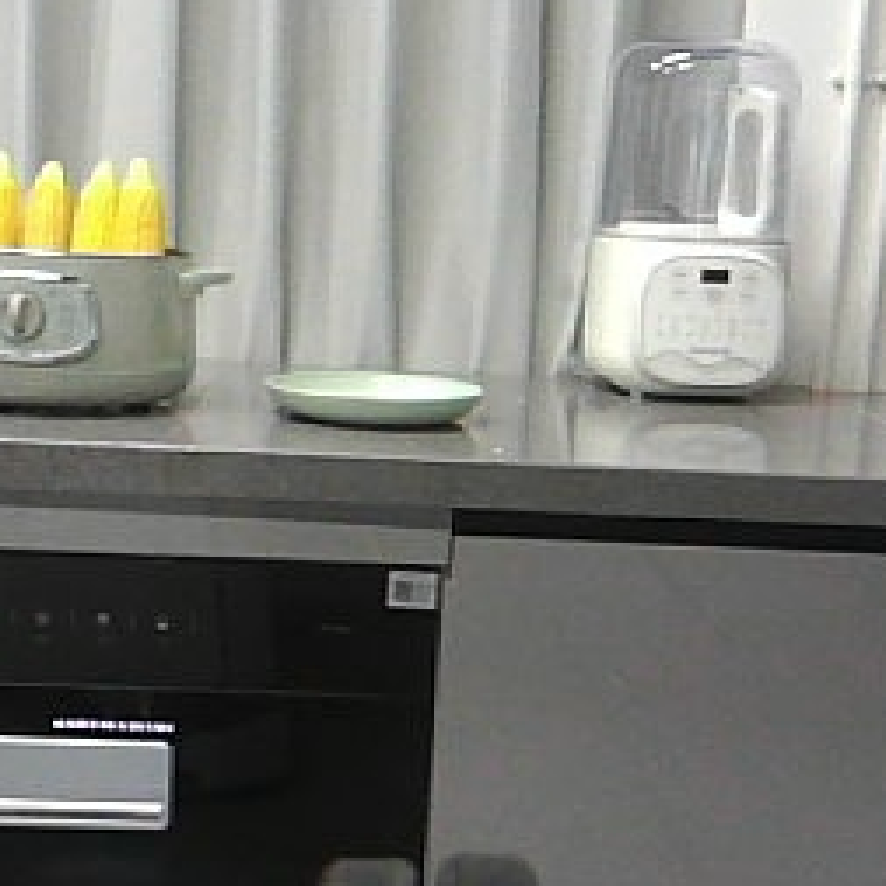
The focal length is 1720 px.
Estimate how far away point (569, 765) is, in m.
1.42
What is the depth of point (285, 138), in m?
1.90
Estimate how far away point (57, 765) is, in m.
1.40
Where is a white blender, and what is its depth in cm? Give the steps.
Pixel: (688, 250)
Endpoints: (681, 389), (698, 43)
Size in pixels = √((698 − 681)² + (389 − 43)²) = 346 px
Actual size ≈ 35.6 cm
Distance = focal length × actual size ÷ size in pixels = 1720 × 35.6 ÷ 346 = 177.0 cm
